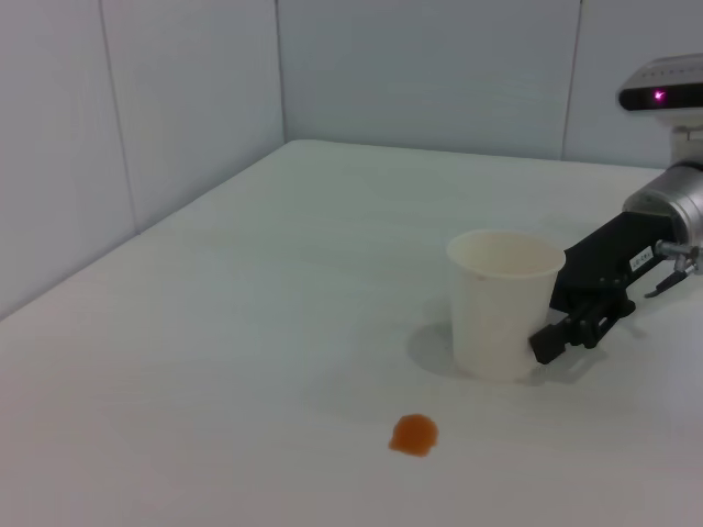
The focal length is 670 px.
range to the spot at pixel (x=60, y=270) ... 55.7 cm
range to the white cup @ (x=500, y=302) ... 38.5 cm
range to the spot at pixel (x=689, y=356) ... 46.6 cm
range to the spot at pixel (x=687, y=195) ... 44.5 cm
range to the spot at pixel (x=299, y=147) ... 93.1 cm
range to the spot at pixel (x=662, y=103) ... 42.9 cm
